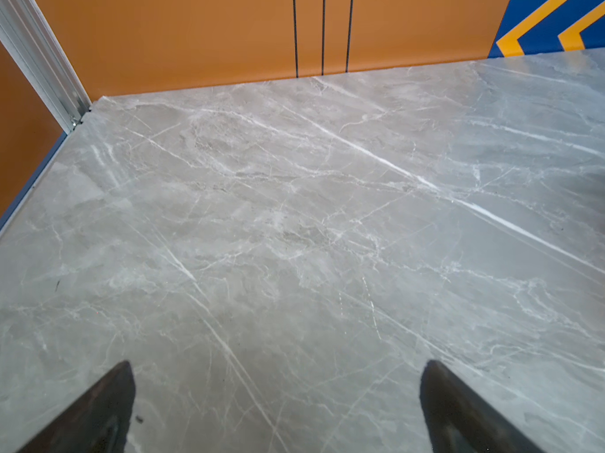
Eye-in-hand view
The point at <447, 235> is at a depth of 0.242 m.
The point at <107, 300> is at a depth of 0.217 m.
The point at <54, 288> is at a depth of 0.225 m.
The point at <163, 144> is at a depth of 0.336 m.
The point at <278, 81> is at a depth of 0.415 m.
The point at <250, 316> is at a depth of 0.207 m.
